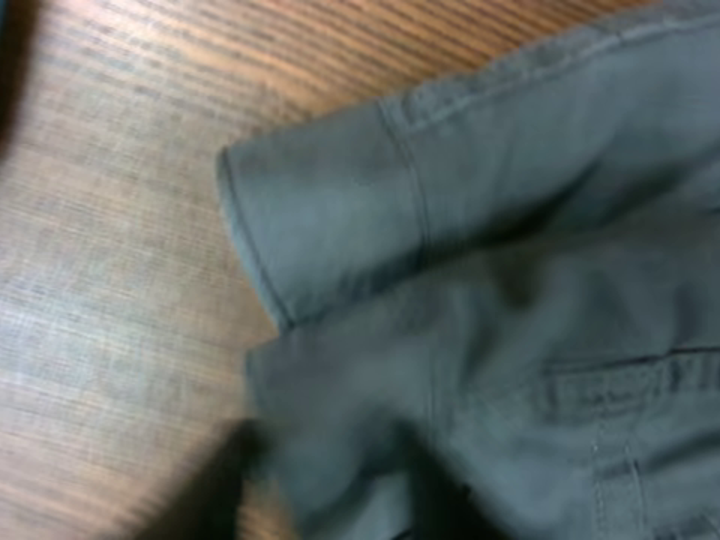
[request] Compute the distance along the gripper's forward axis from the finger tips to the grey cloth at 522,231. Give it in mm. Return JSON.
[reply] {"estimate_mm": 52}
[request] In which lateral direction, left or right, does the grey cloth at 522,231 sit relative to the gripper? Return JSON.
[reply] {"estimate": "right"}
